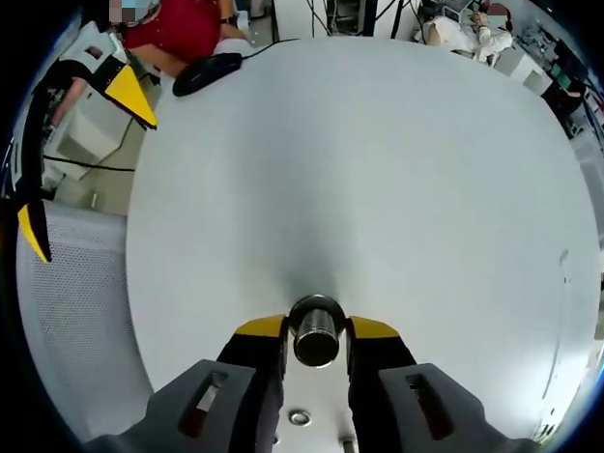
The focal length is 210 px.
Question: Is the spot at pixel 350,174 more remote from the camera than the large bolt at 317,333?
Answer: Yep

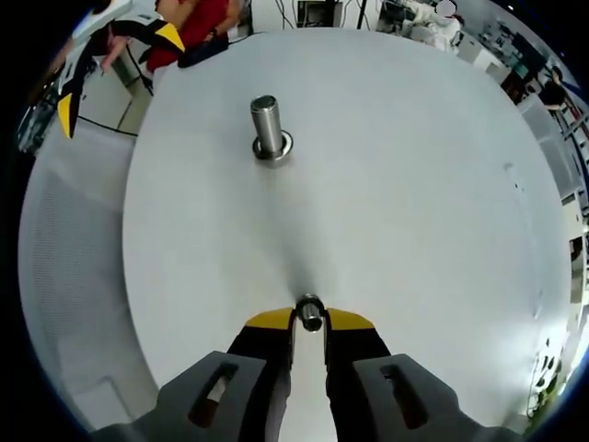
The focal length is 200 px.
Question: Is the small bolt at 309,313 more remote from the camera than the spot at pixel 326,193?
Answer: Nope

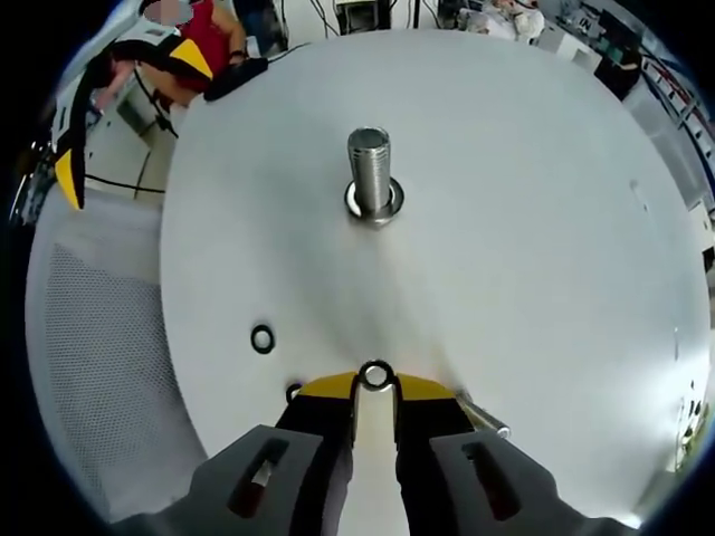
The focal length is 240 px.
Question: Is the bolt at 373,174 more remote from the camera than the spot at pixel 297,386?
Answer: Nope

